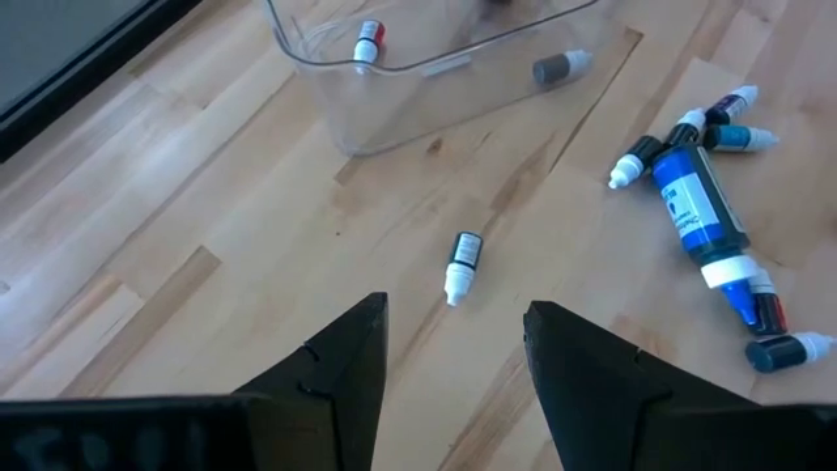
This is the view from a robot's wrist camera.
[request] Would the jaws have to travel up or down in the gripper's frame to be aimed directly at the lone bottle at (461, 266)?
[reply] Down.
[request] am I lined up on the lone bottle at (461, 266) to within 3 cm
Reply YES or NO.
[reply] NO.
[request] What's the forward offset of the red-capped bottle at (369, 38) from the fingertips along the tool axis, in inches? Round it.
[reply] 11 in.
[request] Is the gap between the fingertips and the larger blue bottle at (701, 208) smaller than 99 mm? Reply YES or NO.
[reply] NO.
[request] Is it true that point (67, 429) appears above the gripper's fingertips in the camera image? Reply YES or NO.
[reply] NO.
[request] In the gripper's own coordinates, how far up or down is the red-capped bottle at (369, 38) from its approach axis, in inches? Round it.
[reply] Up: 4 in.
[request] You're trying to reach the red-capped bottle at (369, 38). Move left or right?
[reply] Left.
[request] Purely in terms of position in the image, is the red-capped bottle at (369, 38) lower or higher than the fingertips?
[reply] Higher.
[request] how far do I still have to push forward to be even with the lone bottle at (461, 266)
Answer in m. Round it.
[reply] 0.15 m.
